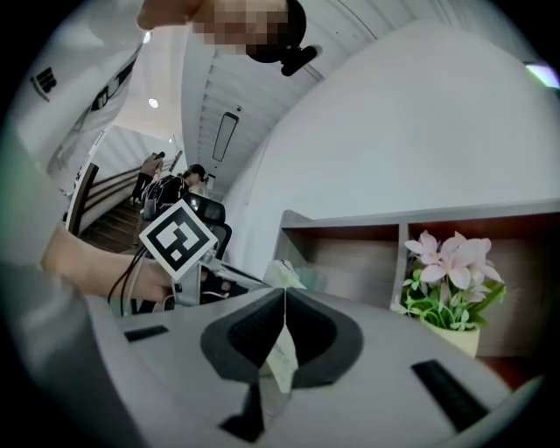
If you measured from the camera, how much farther would the spot at pixel (223,227) be than the spot at pixel (372,171), in centimetres? Just the number.
Answer:
64.3
If you measured from the camera, how much farther would the spot at pixel (235,130) be than the spot at pixel (221,228), in centimetres? Just the number.
Answer:
87.2
If you measured from the camera, how much farther would the spot at pixel (214,173) be than the spot at pixel (325,133), in centimetres? Just the number.
Answer:
269.4
Say the depth of the spot at pixel (227,154). Measure in centimetres. Just the number.
Answer:
243.5
Using depth, how far is the spot at pixel (325,133) from the spot at pixel (223,227), in centimetres? Just the number.
Answer:
92.6
Calculate the distance from the spot at pixel (227,154) to the spot at pixel (214,173). Measure in centimetres. Just the number.
Answer:
110.2
